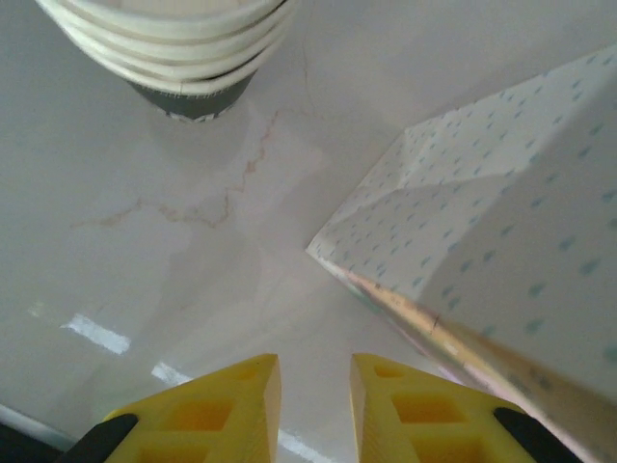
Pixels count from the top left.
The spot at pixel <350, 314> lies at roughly 10.3 inches from the camera.
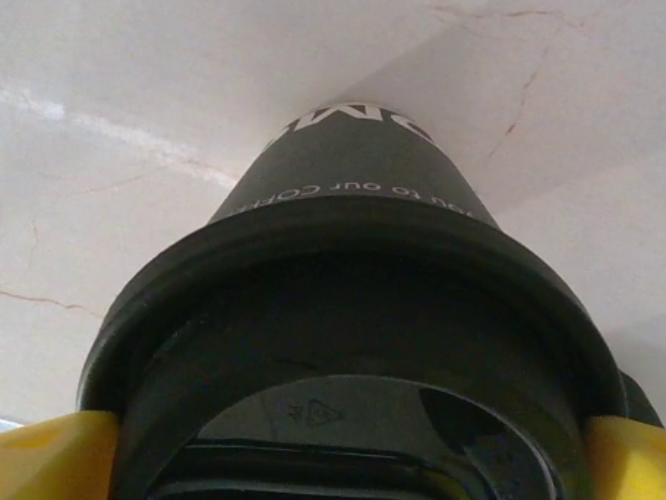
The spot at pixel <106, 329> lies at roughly 3.3 inches from the camera.
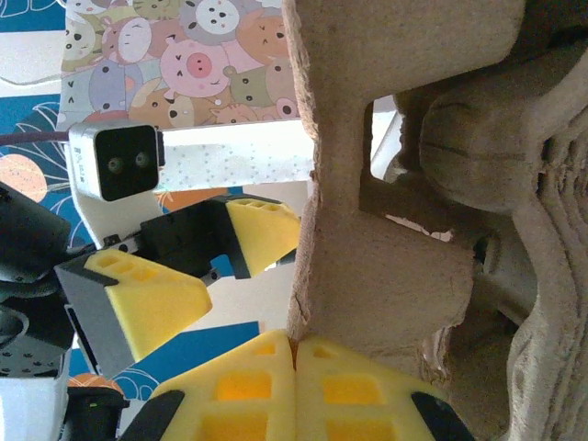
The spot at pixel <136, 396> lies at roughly 32.0 inches from the camera.
